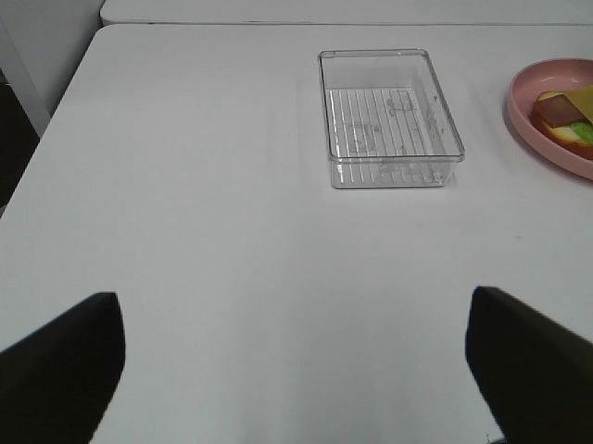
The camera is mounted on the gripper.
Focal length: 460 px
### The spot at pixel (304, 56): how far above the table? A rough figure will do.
Its height is 0 mm.

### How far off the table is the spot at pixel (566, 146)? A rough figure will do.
Its height is 19 mm.

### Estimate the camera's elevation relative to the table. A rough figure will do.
The camera is at 355 mm.

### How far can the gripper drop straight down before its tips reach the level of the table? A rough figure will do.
The tips are 242 mm up.

